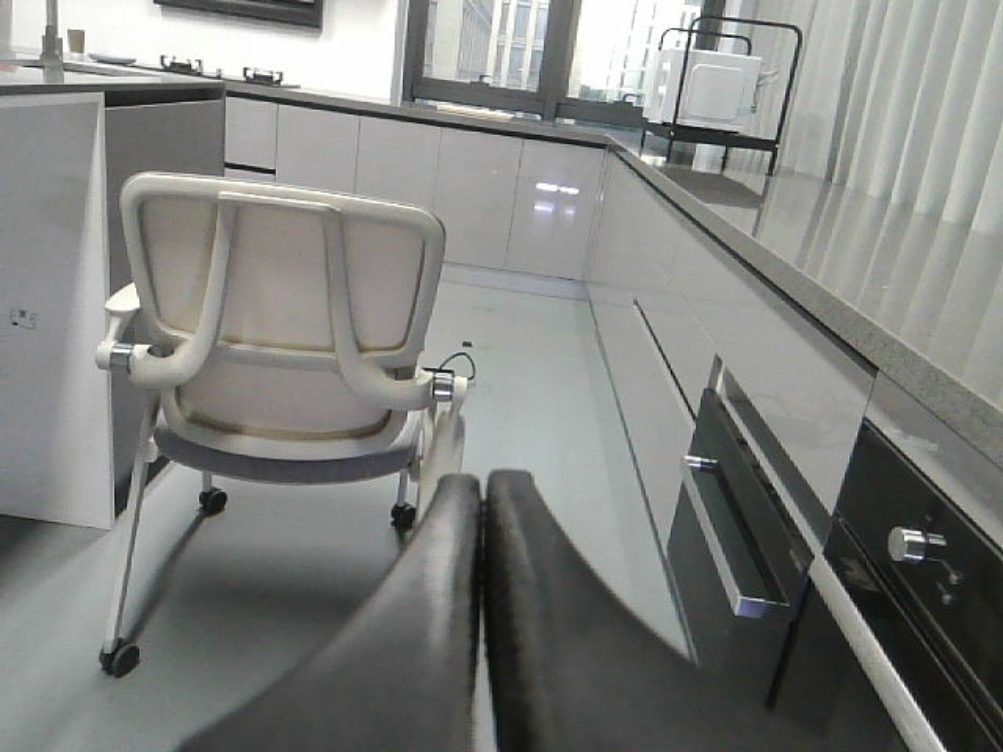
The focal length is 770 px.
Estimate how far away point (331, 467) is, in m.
1.219
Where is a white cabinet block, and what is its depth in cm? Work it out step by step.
Pixel: (318, 141)
Edge pixels: (278, 144), (356, 153)
Apparent span = √((356 - 278)² + (153 - 144)²) = 79 px
True span ≈ 38.4 cm
Distance = focal length × true span / apparent span = 770 × 38.4 / 79 = 374.3 cm
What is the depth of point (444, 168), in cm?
381.7
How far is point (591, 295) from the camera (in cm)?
374.6
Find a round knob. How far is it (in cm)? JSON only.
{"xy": [911, 547], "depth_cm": 70.8}
